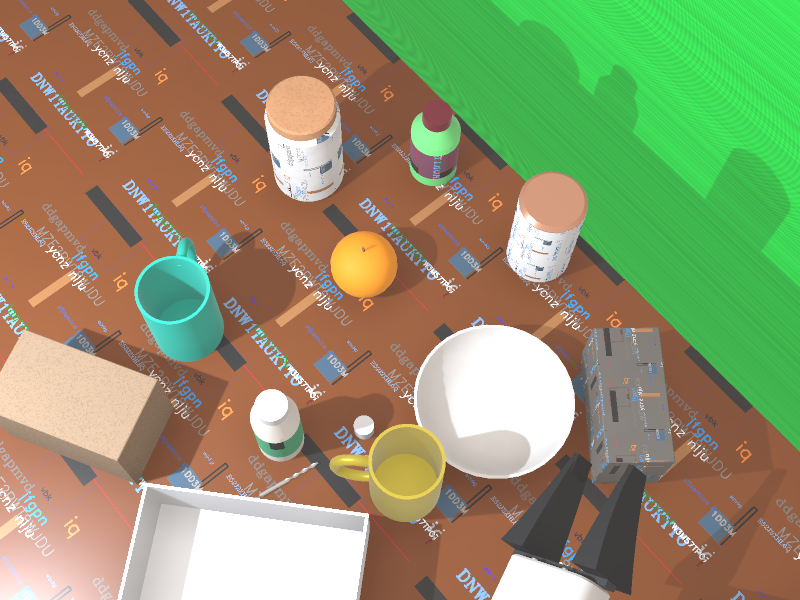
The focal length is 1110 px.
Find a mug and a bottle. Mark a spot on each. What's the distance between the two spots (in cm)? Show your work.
Mug: at (399, 471), depth ≈ 106.5 cm
Bottle: at (434, 144), depth ≈ 112.4 cm
Offset in the image plane ≈ 32.5 cm
Depth offset = 112.4 − 106.5 = 5.9 cm
Straight-line distance = √(offset in the image plane² + depth offset²) = √(32.5² + 5.9²) = 33.0 cm
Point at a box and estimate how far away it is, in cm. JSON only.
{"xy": [626, 404], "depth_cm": 101.9}
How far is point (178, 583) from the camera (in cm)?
102.1
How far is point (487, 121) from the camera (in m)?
1.769
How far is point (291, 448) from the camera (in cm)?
104.4
